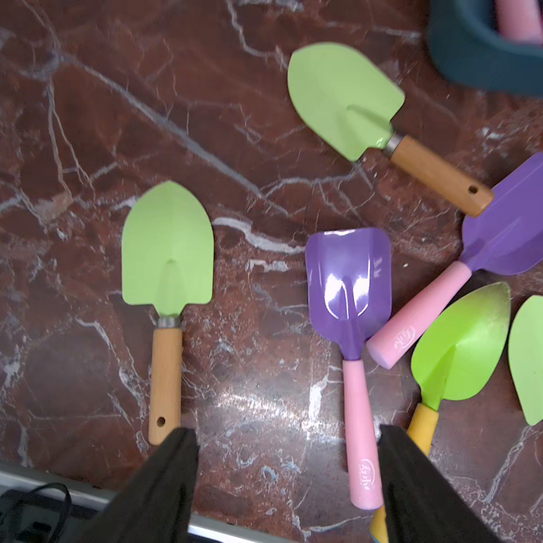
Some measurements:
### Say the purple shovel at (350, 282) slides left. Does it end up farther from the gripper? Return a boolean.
False

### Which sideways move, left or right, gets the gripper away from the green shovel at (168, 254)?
Right.

